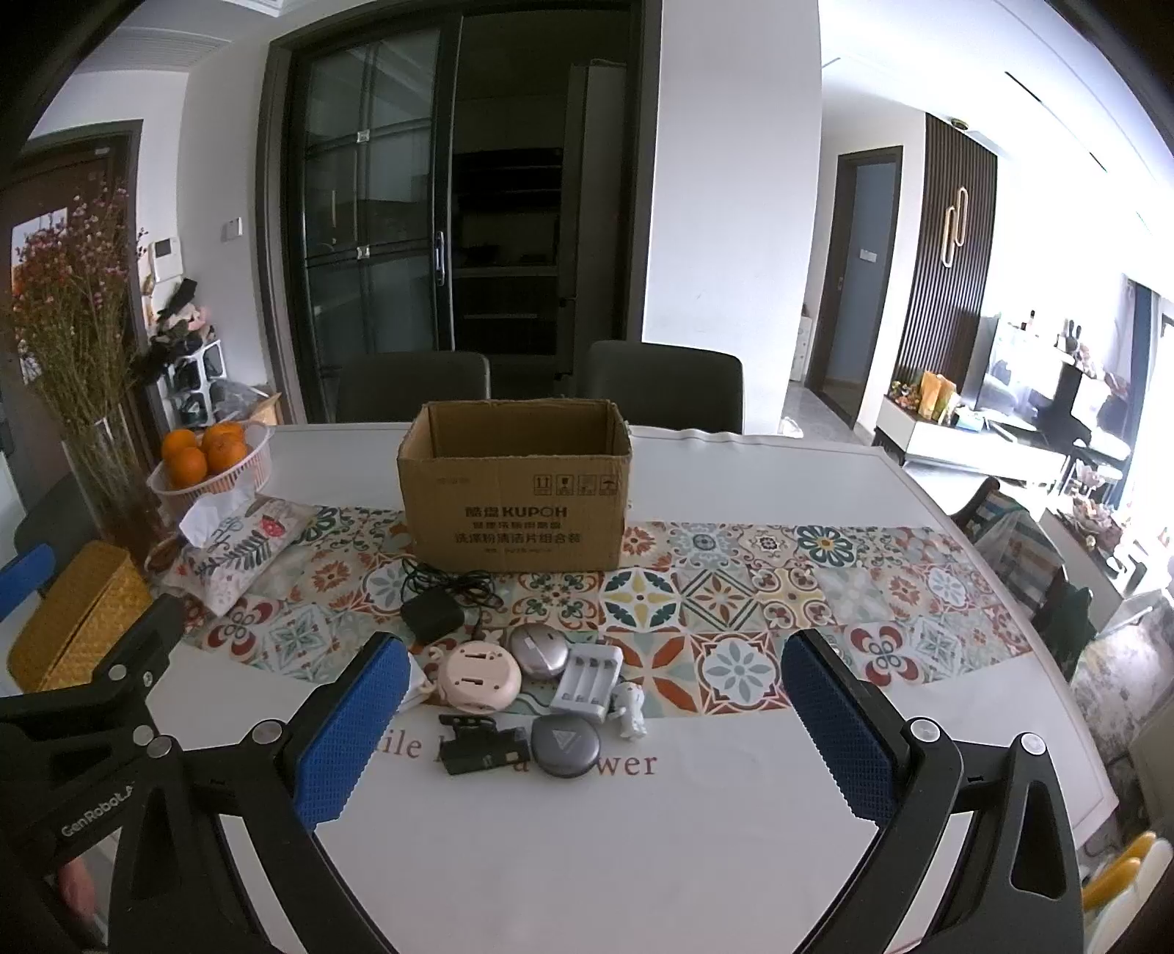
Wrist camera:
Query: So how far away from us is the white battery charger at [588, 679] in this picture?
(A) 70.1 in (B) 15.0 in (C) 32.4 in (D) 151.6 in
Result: (B) 15.0 in
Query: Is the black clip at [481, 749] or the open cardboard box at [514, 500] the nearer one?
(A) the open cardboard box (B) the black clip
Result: (B) the black clip
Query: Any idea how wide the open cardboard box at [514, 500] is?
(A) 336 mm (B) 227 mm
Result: (B) 227 mm
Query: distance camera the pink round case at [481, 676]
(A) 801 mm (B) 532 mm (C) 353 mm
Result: (C) 353 mm
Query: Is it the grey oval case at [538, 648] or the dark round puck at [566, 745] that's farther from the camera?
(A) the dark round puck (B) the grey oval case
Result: (B) the grey oval case
